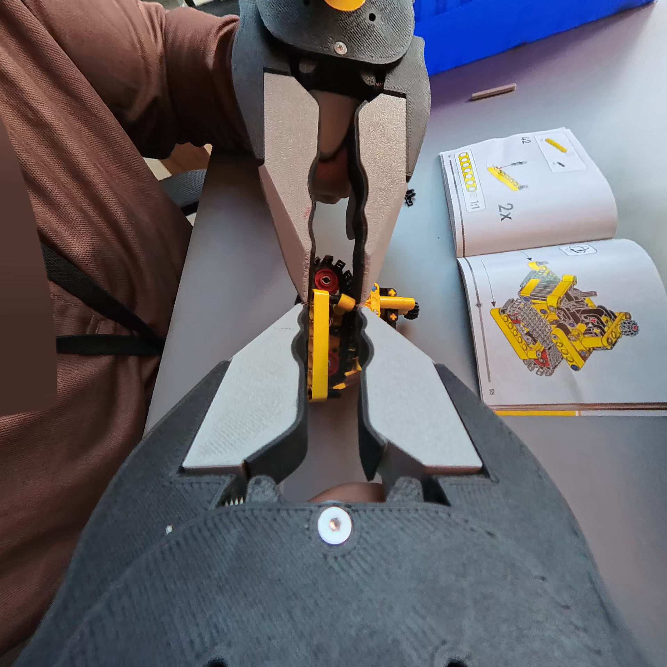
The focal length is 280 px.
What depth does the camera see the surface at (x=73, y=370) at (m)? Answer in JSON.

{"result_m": 0.198}

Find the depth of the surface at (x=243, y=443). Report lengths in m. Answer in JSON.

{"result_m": 0.068}

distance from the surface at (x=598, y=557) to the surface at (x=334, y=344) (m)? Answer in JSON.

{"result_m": 0.167}

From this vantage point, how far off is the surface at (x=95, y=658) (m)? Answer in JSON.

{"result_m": 0.036}

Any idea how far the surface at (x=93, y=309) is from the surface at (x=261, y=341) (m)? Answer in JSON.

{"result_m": 0.197}

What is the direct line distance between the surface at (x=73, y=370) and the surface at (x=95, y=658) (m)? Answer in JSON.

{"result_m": 0.223}

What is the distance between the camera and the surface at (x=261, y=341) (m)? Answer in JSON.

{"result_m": 0.105}

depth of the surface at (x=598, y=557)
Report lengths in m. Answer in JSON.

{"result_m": 0.138}

